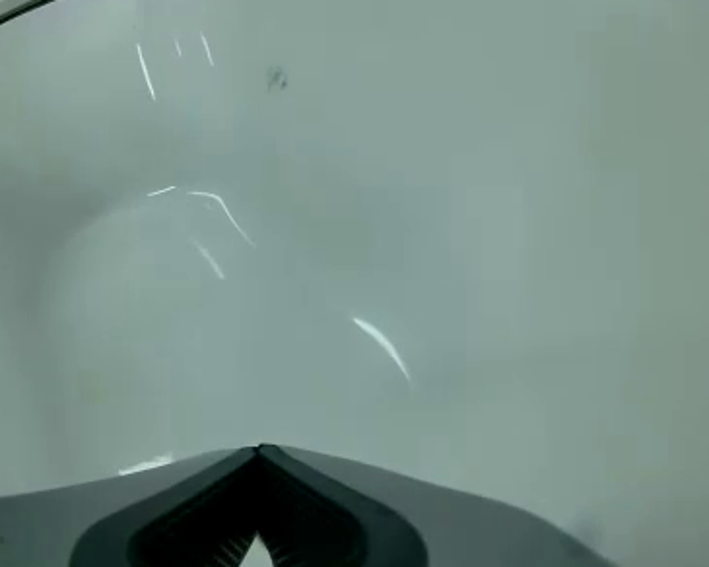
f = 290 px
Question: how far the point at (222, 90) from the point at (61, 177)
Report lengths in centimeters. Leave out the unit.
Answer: 43.7

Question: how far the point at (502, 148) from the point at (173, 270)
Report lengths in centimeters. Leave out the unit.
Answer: 47.0

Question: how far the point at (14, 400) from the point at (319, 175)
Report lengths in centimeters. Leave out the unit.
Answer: 59.5

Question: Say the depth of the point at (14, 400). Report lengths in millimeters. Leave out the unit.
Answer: 241

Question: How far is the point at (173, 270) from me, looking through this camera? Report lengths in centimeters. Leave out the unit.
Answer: 42.8

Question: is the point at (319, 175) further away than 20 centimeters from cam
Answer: Yep

